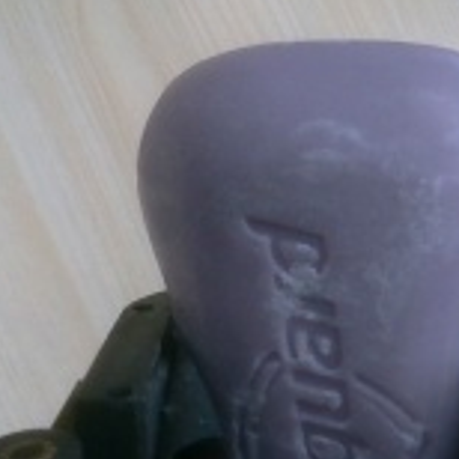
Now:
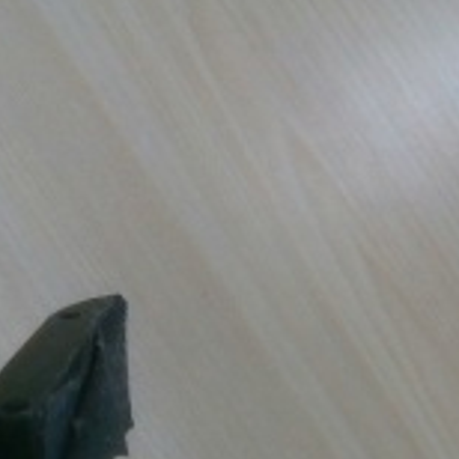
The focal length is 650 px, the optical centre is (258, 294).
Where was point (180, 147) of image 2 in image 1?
hidden
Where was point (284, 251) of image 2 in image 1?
hidden
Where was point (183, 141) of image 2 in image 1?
hidden
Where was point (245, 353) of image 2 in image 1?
out of view
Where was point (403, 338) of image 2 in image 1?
out of view
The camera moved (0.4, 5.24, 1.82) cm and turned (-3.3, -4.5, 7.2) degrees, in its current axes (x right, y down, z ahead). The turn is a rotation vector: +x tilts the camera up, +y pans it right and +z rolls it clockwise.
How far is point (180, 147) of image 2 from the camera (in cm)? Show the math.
Match in image 1: hidden, so can't triangulate
Estimated depth ≈ 21.7 cm
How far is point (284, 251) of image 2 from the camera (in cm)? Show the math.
Match in image 1: hidden, so can't triangulate
Estimated depth ≈ 22.8 cm
